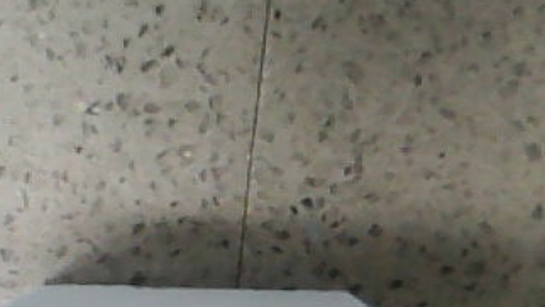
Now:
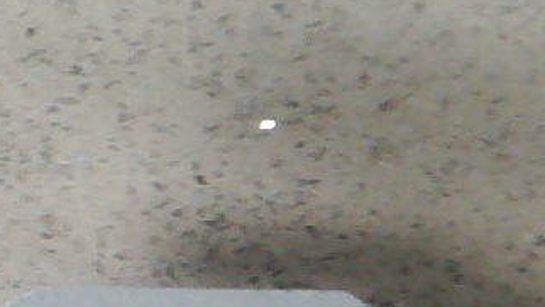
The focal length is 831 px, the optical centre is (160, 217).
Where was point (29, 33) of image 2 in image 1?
out of view
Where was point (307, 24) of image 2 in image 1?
out of view
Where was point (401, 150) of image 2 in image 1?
out of view
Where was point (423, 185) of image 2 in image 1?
out of view
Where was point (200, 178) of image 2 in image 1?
out of view
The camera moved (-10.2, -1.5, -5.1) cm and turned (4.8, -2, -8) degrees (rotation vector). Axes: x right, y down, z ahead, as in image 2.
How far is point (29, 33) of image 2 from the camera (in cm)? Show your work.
In image 1: out of view, so can't triangulate
Estimated depth ≈ 22.6 cm
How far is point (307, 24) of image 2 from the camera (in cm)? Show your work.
In image 1: out of view, so can't triangulate
Estimated depth ≈ 22.2 cm
